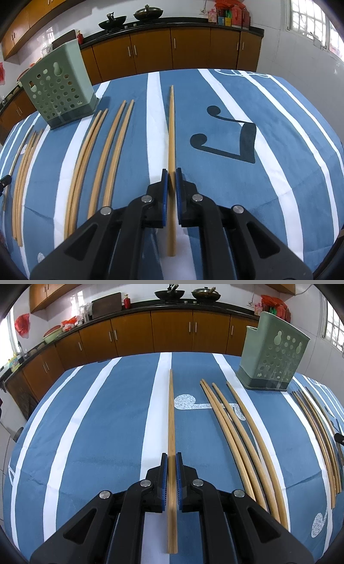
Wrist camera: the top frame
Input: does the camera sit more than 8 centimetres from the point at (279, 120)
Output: Yep.
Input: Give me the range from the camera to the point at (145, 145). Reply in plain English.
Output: In camera coordinates, the point at (145, 145) has a depth of 15.8 centimetres.
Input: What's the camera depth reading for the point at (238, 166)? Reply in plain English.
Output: The point at (238, 166) appears at a camera distance of 13.2 centimetres.
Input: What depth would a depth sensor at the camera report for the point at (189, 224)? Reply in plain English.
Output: The image puts the point at (189, 224) at a depth of 6.2 centimetres.
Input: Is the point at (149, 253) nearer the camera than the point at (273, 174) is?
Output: Yep.
